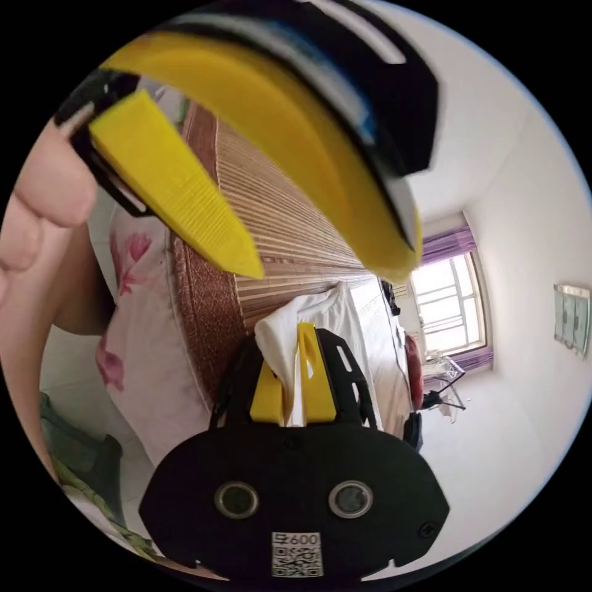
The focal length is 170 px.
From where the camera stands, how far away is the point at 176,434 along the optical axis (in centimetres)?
16.5

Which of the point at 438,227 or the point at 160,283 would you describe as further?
the point at 438,227

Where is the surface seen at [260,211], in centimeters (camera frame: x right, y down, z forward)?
(-8.2, -21.2, 36.2)

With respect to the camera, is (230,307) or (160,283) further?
(230,307)

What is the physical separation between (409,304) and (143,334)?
5.570 meters

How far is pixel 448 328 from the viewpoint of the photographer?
4001 mm

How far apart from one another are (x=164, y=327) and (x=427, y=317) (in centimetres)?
587.5

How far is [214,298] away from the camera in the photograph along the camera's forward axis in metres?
0.226

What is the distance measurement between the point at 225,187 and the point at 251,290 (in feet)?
0.714

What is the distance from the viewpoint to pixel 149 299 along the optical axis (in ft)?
0.594

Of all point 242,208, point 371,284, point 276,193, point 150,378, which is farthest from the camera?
point 371,284

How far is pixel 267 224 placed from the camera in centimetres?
37.5

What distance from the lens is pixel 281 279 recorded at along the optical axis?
368 mm

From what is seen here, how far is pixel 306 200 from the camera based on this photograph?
2.008ft

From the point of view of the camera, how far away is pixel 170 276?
0.191 metres

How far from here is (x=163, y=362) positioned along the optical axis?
176 mm

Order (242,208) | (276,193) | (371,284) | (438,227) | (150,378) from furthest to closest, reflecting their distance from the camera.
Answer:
1. (438,227)
2. (371,284)
3. (276,193)
4. (242,208)
5. (150,378)

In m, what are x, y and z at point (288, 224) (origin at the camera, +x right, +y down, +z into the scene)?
(-0.022, -0.220, 0.452)

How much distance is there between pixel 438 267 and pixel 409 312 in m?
1.579

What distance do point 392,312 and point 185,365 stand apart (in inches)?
77.44

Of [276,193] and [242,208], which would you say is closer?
[242,208]

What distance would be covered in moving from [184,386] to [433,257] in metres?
5.457

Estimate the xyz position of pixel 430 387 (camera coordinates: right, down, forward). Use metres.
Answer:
(3.222, 2.003, 3.131)
